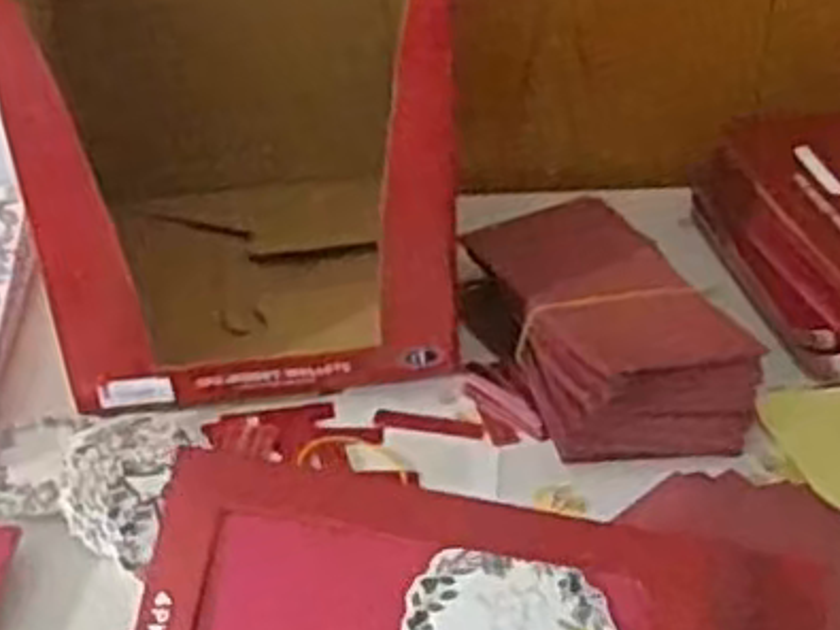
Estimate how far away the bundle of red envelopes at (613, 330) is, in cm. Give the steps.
Edges: (487, 225), (735, 456)
Physical size ≈ 18.8 cm
Size in the image = sqrt((735 - 487)^2 + (456 - 225)^2) = 339 px
Focal length ≈ 1280 px
Distance from the camera = focal length * physical size / size in the image = 1280 * 18.8 / 339 = 71.0 cm
